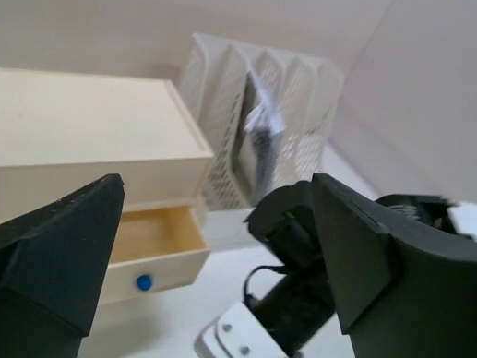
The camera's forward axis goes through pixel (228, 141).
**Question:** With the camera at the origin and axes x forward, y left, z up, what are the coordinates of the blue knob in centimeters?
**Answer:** (40.2, 9.3, -15.6)

